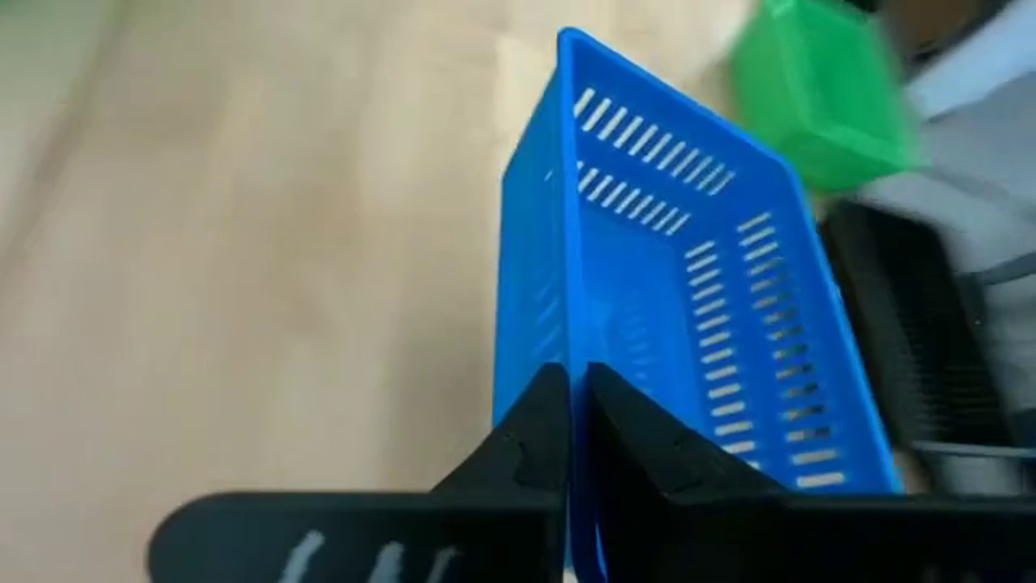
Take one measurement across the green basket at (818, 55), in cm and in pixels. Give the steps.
Physical size ~ 13.2 cm
Edges: (740, 117), (893, 64)
Size in pixels = sqrt((893 - 740)**2 + (117 - 64)**2) = 162 px
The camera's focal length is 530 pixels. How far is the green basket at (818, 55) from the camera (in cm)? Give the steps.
Depth = focal length * physical size / size in pixels = 530 * 13.2 / 162 = 43.2 cm
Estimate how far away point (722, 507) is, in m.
0.046
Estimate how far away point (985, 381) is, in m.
0.320
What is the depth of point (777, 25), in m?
0.388
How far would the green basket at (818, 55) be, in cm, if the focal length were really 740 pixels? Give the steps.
Depth = focal length * physical size / size in pixels = 740 * 13.2 / 162 = 60.3 cm
